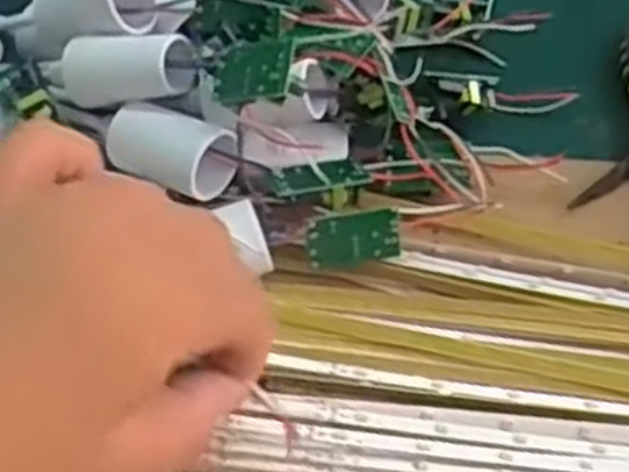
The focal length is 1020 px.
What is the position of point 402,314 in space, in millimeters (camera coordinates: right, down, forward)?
(31, 28, 360)

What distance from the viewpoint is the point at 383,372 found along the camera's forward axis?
331 mm

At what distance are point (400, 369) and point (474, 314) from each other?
4.4 centimetres

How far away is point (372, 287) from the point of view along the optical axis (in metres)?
0.373

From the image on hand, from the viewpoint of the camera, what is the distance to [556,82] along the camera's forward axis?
47.3 centimetres

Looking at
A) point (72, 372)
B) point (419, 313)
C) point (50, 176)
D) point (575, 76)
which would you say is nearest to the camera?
point (72, 372)

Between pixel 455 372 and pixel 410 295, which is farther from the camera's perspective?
pixel 410 295

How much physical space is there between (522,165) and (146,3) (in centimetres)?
16.3

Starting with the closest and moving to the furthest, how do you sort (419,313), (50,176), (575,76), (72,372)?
(72,372), (50,176), (419,313), (575,76)

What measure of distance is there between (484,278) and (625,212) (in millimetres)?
78

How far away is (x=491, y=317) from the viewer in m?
0.362

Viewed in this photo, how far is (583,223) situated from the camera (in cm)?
41.6

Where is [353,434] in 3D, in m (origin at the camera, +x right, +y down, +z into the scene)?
(0.012, 0.059, 0.306)

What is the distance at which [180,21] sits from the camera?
1.320 ft

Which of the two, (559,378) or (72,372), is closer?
(72,372)

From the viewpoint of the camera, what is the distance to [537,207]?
418mm

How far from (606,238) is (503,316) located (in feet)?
0.241

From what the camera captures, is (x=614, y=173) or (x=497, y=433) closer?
(x=497, y=433)

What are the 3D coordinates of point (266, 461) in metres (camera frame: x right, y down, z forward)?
(-0.014, 0.066, 0.301)

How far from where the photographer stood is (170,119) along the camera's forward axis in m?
0.381

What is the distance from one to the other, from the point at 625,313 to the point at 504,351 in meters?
0.059

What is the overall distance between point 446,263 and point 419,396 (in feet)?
0.259

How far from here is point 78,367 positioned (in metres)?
0.229
